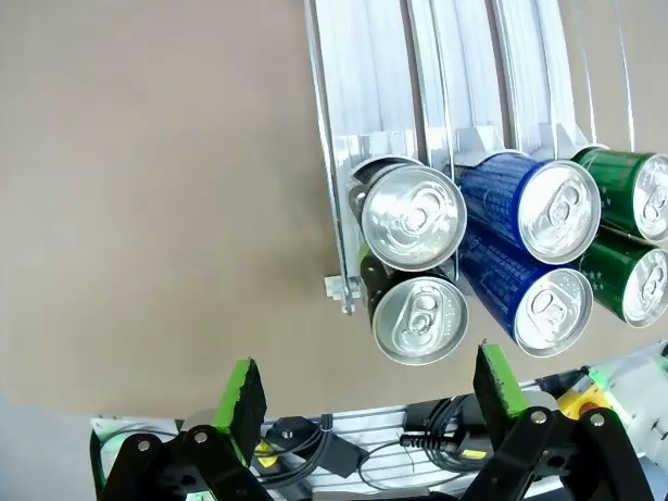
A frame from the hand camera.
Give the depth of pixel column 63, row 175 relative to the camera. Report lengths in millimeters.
About 295 mm.
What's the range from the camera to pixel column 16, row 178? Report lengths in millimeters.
About 292 mm.
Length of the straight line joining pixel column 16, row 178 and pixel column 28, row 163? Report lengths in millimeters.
About 24 mm.
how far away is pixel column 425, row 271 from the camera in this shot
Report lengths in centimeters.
About 20.1 cm.
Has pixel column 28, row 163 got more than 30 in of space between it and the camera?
No.
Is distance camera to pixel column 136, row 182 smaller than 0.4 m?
Yes.
